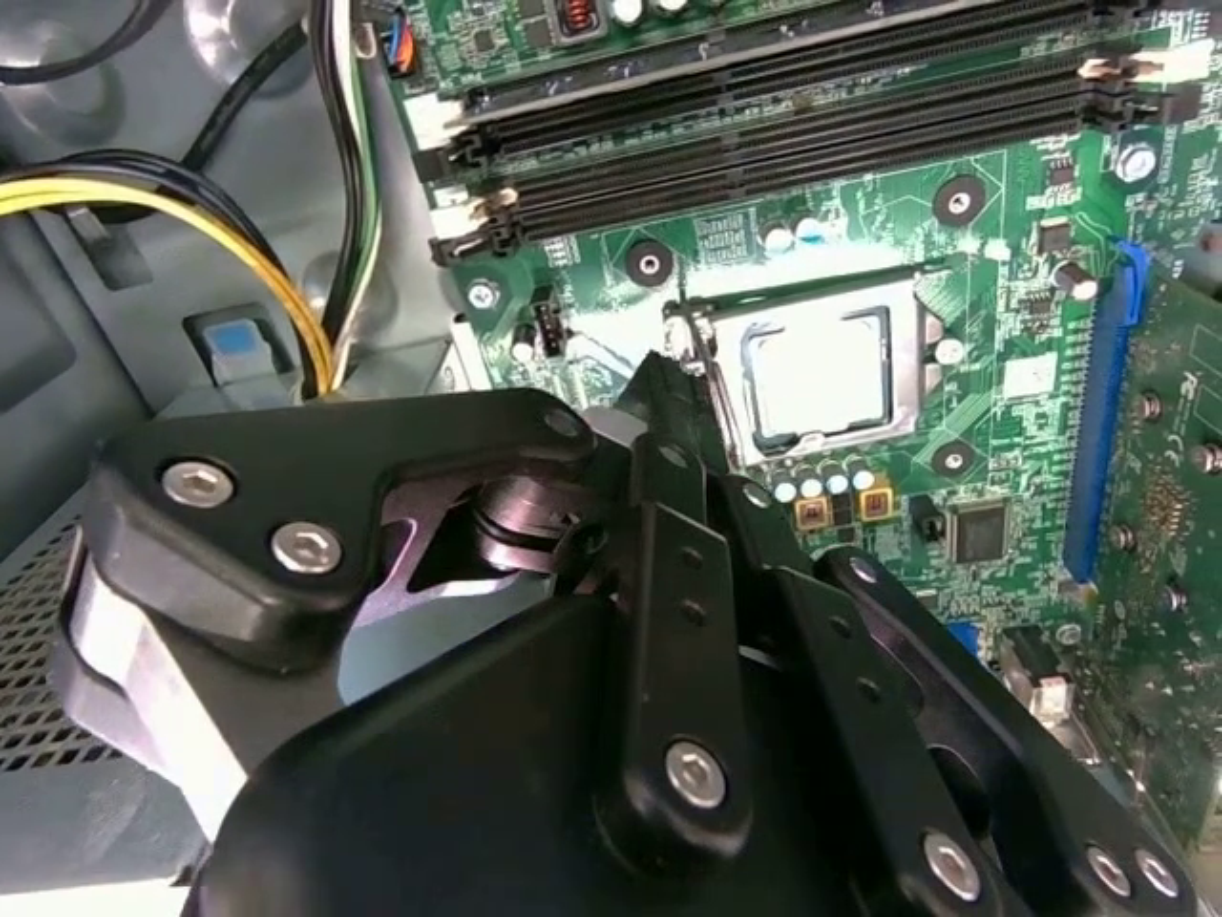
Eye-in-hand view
What width must the gripper clear to close on the chip at 978,526? About 1.7 cm
Compare the green motherboard at 902,218 with the chip at 978,526: which one is closer to the camera? The green motherboard
